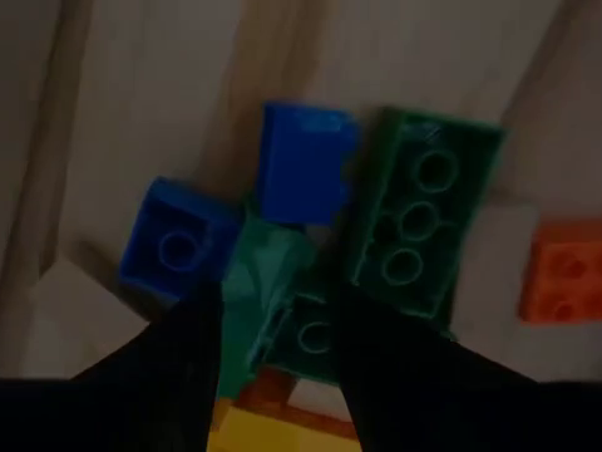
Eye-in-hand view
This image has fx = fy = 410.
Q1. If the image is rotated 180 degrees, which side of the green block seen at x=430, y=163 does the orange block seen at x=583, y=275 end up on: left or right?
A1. left

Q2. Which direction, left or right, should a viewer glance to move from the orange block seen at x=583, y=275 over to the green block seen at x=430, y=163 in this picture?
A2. left

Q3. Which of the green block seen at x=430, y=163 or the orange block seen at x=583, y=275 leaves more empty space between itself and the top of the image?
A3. the orange block

